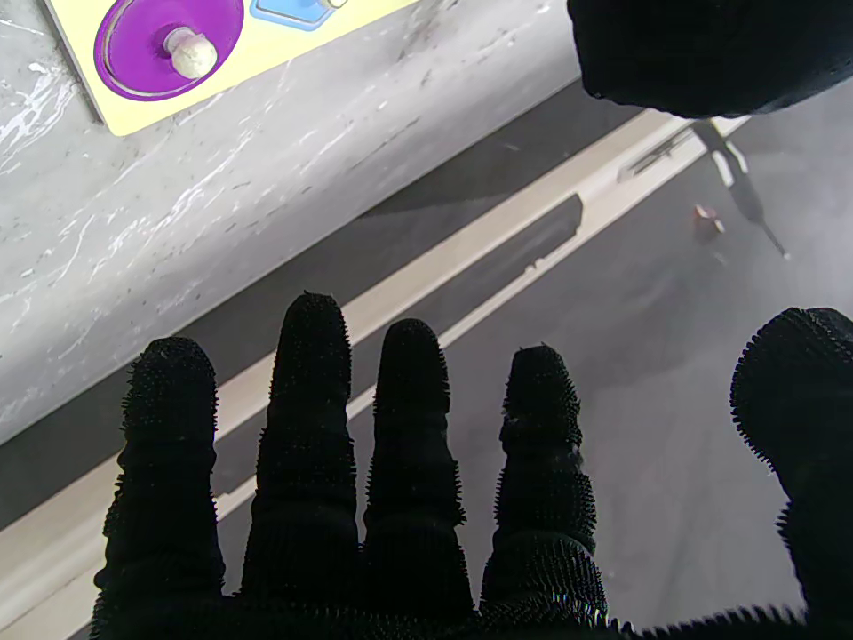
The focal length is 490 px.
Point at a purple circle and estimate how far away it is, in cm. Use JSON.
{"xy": [139, 76], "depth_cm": 15.1}
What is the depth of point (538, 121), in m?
0.621
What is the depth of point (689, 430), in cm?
65.5
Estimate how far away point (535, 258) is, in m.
0.608
